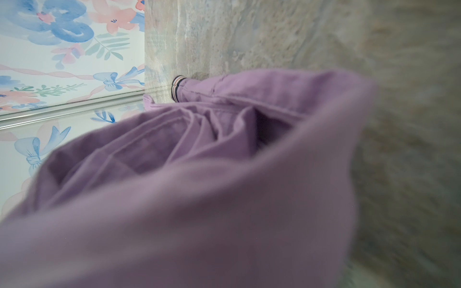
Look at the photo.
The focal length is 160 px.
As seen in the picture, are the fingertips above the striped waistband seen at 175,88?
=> No.
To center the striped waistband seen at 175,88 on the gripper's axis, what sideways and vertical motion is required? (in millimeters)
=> 46 millimetres to the left and 63 millimetres up.
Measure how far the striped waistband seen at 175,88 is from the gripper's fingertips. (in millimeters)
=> 125 millimetres.
